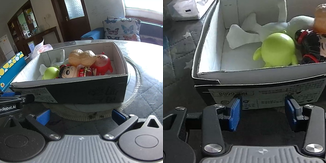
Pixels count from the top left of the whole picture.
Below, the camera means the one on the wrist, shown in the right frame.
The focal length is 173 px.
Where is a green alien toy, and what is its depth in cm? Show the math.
Position in the image: (279, 52)
Edge pixels: (255, 51), (295, 48)
Size in pixels = √((295 - 255)² + (51 - 48)²) = 40 px
Physical size ≈ 5.6 cm
Distance = focal length · physical size / size in pixels = 173 · 5.6 / 40 = 24.2 cm
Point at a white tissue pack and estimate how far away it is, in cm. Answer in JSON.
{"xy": [193, 1], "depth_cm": 35.5}
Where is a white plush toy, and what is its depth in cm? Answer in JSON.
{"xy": [253, 31], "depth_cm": 29.0}
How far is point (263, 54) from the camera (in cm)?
23.3
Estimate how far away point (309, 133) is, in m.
0.074
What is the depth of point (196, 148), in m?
0.167
